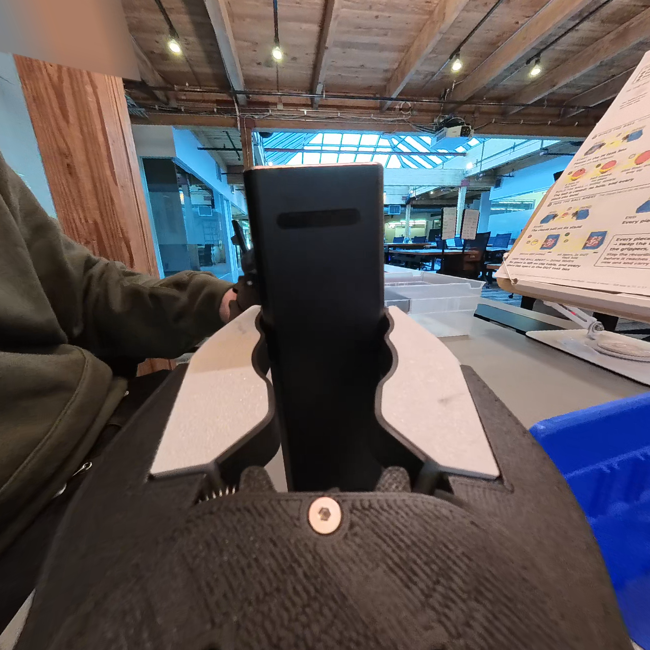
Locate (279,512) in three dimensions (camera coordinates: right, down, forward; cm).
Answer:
(-0.8, 3.5, 5.0)

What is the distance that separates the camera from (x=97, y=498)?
56 millimetres

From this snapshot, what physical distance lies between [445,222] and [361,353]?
126.98 inches

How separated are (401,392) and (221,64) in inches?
223.06

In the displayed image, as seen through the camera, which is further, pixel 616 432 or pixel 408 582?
pixel 616 432

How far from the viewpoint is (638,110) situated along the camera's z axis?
418mm

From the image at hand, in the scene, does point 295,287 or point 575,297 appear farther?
point 575,297

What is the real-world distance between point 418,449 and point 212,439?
0.05 metres

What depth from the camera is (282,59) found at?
12.871 ft

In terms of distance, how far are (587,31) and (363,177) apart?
6.09m

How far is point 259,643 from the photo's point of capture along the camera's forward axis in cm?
3.7

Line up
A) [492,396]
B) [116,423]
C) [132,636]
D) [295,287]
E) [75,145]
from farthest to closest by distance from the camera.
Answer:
[75,145]
[116,423]
[295,287]
[492,396]
[132,636]

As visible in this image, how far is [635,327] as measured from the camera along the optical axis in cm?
247.0

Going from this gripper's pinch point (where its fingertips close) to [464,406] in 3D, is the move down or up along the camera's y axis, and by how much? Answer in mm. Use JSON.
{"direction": "down", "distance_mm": 31}

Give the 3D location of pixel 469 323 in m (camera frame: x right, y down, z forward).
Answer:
(0.272, -0.002, 0.514)

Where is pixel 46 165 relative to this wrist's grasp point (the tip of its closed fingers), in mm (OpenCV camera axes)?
(-760, -428, 599)

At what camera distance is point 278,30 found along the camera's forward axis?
3.40 metres

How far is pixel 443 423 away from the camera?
72 millimetres

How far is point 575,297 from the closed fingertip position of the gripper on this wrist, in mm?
409

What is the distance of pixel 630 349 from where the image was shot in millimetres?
411

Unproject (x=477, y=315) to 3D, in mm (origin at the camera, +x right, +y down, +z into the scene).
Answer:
(376, -23, 673)

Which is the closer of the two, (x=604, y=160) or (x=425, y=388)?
(x=425, y=388)

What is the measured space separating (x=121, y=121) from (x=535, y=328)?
124.1 centimetres

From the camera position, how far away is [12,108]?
2.62 meters

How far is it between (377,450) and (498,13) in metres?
5.25

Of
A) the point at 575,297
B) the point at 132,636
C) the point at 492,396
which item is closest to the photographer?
the point at 132,636

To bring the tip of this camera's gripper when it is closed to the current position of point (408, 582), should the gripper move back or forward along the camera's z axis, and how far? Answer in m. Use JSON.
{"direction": "back", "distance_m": 0.102}
